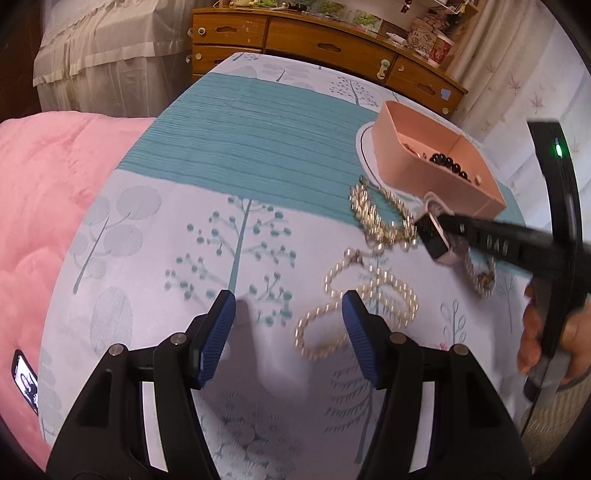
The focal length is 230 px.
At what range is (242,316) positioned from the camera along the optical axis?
12.8 cm

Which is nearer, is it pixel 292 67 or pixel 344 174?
pixel 344 174

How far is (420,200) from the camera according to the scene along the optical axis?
0.21 m

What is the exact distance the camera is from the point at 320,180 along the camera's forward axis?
19.7cm

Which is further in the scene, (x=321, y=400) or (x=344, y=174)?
(x=344, y=174)

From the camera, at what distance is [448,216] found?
16.7 centimetres

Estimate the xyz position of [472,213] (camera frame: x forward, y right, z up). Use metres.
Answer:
(0.210, 0.223, 0.023)

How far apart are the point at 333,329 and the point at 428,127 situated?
0.982ft

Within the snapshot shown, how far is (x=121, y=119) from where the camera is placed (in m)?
0.39

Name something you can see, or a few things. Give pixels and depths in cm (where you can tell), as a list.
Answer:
- phone (26, 380)
- pink quilt (44, 222)
- wooden dresser (314, 41): 62.7 cm
- pearl necklace (367, 287)

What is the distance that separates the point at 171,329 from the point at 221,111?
0.23m

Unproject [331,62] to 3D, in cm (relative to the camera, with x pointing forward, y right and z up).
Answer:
(69.4, 16.1, 65.8)

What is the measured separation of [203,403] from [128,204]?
15.5 cm

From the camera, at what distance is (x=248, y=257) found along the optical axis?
0.15m

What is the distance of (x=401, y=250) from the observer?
0.17 metres

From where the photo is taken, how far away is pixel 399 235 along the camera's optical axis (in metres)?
0.17

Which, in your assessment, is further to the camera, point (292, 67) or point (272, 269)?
point (292, 67)

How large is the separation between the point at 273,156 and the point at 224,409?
20.2 cm
